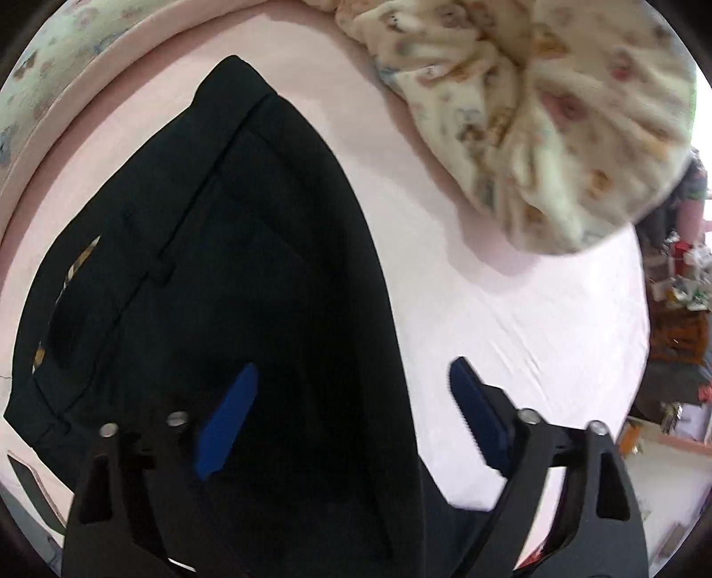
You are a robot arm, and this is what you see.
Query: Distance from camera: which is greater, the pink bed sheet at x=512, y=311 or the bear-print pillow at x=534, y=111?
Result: It's the pink bed sheet.
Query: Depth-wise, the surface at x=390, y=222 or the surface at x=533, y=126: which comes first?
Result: The surface at x=533, y=126 is the nearer one.
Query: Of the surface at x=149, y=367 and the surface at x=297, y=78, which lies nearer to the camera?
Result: Should be the surface at x=149, y=367.
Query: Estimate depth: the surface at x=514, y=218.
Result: About 14.7 centimetres from the camera.
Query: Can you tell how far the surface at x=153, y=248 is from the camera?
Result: 13.0 centimetres, roughly.
